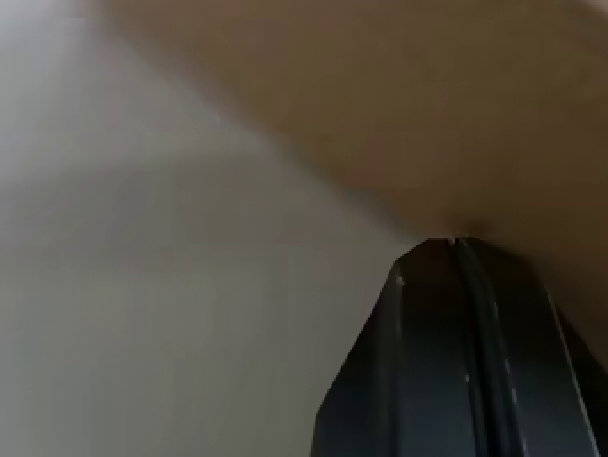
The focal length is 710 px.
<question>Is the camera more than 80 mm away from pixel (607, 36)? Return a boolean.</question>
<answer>false</answer>
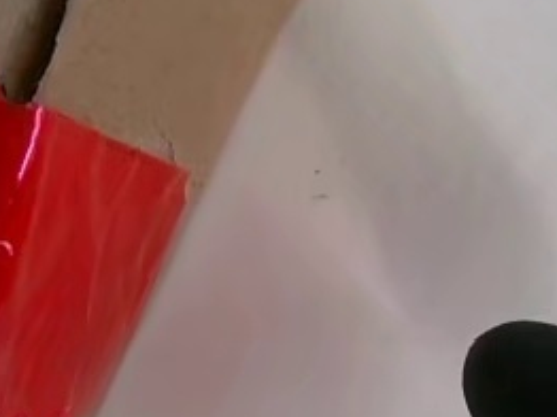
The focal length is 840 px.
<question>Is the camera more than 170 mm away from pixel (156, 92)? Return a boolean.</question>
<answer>false</answer>
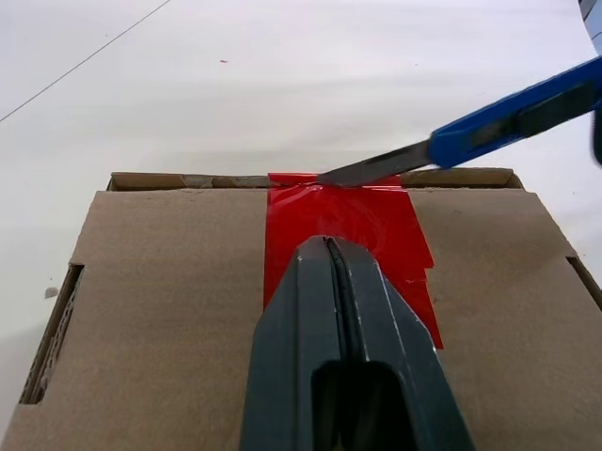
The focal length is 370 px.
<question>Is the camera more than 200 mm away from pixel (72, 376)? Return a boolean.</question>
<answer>false</answer>
